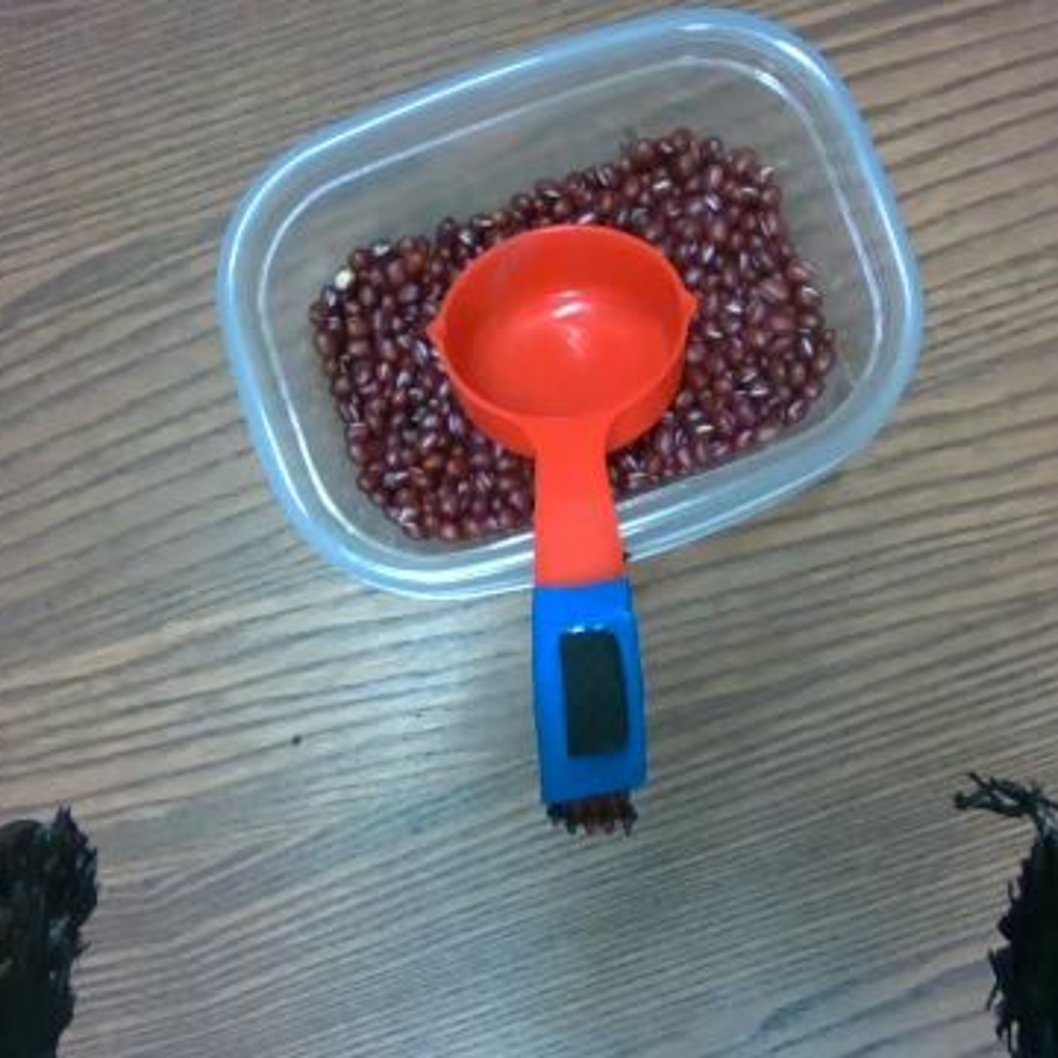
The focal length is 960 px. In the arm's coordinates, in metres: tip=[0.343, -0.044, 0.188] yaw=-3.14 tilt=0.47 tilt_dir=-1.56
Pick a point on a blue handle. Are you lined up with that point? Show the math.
Blue handle: pixel (589, 677)
Going straight down, the gripper lands at: (561, 712)
Offset right in the image ~ 0.006 m
Offset up in the image ~ 0.007 m
Image right, in the arm's axes = (cos(yaw), sin(yaw)) = (cos(-3.14), sin(-3.14)) = (-1.000, -0.002)
Image up, in the arm's axes = (-sin(yaw), cos(yaw)) = (0.002, -1.000)
Move = offset right * image right + offset up * image up = 0.006 * (-1.000, -0.002) + 0.007 * (0.002, -1.000) = (-0.006, -0.007) m
Goal = tip + move = (0.343, -0.044) + (-0.006, -0.007) = (0.337, -0.051) m
Distance to move = sqrt((-0.006)**2 + (-0.007)**2) = 0.009 m
Lined up (within 0.02 m)? 0.009 < 0.02, so yes
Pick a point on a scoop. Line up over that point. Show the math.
Scoop: pixel (556, 327)
Going straight down, the gripper lands at: (561, 712)
Offset right in the image ~ -0.002 m
Offset up in the image ~ 0.096 m
Image right, in the arm's axes = (cos(yaw), sin(yaw)) = (cos(-3.14), sin(-3.14)) = (-1.000, -0.002)
Image up, in the arm's axes = (-sin(yaw), cos(yaw)) = (0.002, -1.000)
Move = offset right * image right + offset up * image up = -0.002 * (-1.000, -0.002) + 0.096 * (0.002, -1.000) = (0.002, -0.096) m
Goal = tip + move = (0.343, -0.044) + (0.002, -0.096) = (0.345, -0.140) m
Distance to move = sqrt(0.002**2 + (-0.096)**2) = 0.096 m
Lined up to begin with (within 0.02 m)? 0.096 >= 0.02, so no
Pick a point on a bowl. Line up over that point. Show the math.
Bowl: pixel (715, 72)
Going straight down, the gripper lands at: (561, 712)
Offset right in the image ~ 0.037 m
Offset up in the image ~ 0.152 m
Image right, in the arm's axes = (cos(yaw), sin(yaw)) = (cos(-3.14), sin(-3.14)) = (-1.000, -0.002)
Image up, in the arm's axes = (-sin(yaw), cos(yaw)) = (0.002, -1.000)
Move = offset right * image right + offset up * image up = 0.037 * (-1.000, -0.002) + 0.152 * (0.002, -1.000) = (-0.037, -0.152) m
Goal = tip + move = (0.343, -0.044) + (-0.037, -0.152) = (0.306, -0.196) m
Distance to move = sqrt((-0.037)**2 + (-0.152)**2) = 0.156 m
Lined up to begin with (within 0.02 m)? 0.156 >= 0.02, so no
